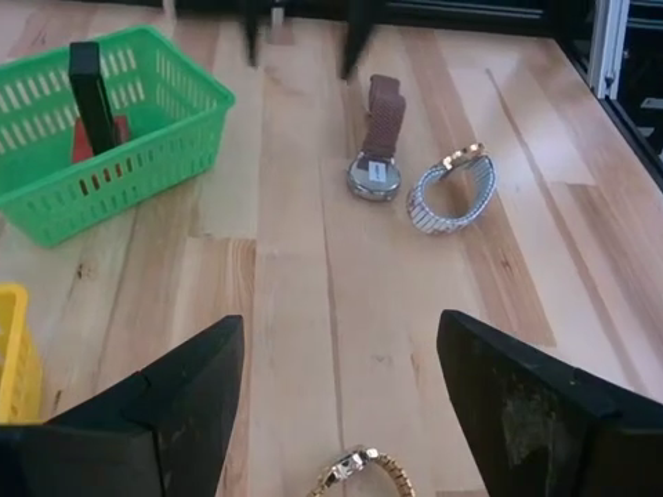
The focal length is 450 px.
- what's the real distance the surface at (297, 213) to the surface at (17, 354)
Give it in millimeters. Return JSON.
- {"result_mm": 182}
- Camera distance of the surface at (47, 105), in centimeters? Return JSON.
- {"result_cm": 29.3}
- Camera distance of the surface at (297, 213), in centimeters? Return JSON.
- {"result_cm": 30.3}
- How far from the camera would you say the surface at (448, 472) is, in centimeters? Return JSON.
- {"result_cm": 21.6}
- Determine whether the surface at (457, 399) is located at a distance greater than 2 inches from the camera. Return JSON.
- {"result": true}
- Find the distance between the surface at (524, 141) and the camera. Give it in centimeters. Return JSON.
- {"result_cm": 38.7}
